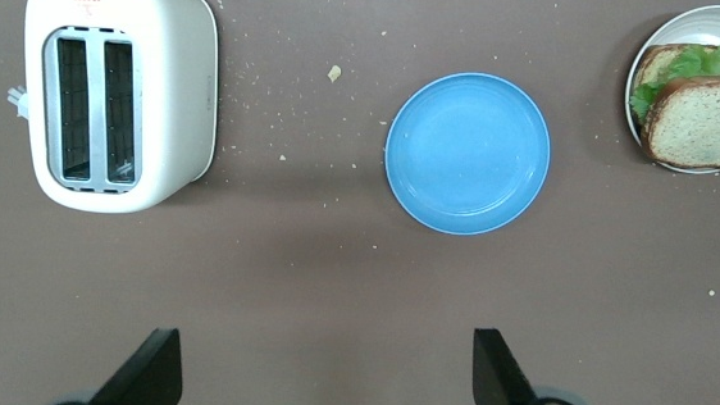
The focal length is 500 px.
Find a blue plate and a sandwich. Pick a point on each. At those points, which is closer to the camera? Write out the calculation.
Blue plate: pixel (468, 140), depth ≈ 61.3 cm
Sandwich: pixel (698, 95), depth ≈ 53.3 cm
Comparison: 53.3 < 61.3
Answer: sandwich
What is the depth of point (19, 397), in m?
0.687
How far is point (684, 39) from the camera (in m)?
0.588
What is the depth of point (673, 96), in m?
0.534
